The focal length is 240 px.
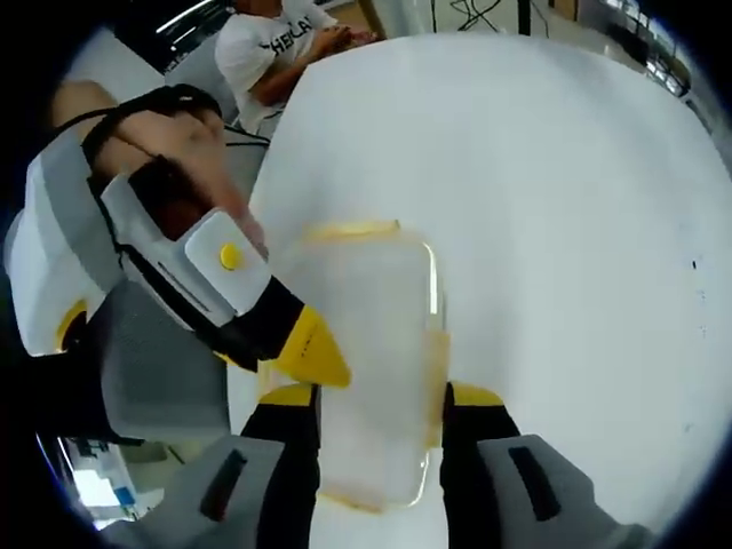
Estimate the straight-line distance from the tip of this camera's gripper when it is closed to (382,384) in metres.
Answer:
0.065

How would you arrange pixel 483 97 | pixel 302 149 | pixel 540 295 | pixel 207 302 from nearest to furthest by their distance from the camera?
pixel 207 302, pixel 540 295, pixel 483 97, pixel 302 149

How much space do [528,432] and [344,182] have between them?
0.295 metres

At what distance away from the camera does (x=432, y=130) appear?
0.225 metres

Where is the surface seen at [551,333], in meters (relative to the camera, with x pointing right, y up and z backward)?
(0.139, -0.043, -0.150)

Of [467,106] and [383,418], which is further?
[467,106]

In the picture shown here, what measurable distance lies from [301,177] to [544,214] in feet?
0.873

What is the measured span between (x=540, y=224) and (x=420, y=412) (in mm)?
186

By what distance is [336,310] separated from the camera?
0.695 ft

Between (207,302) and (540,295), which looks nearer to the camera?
(207,302)

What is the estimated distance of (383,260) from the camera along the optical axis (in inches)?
8.20

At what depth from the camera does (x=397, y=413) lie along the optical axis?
0.574ft

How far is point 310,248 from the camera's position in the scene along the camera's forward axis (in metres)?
0.237

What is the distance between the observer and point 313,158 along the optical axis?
0.883 ft

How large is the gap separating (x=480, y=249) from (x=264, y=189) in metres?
0.274

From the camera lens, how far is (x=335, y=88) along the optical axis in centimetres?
30.4

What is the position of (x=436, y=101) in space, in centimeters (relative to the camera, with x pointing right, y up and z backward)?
(7.6, 22.0, -23.4)

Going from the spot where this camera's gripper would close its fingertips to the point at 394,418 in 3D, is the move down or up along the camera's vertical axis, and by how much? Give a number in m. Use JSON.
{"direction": "down", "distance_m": 0.059}

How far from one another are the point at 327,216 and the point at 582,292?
0.822 ft

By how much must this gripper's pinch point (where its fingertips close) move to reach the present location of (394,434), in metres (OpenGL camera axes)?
(0.004, -0.073, -0.043)

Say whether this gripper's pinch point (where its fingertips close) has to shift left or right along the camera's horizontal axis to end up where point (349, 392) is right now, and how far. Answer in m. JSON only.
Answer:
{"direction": "left", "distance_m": 0.033}

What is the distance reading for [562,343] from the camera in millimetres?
145

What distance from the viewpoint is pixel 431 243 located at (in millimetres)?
198

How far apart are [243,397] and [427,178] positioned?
1.013 ft

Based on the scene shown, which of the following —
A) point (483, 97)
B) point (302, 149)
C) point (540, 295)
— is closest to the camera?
point (540, 295)

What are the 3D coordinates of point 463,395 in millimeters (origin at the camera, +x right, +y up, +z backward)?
(36, -47, -86)
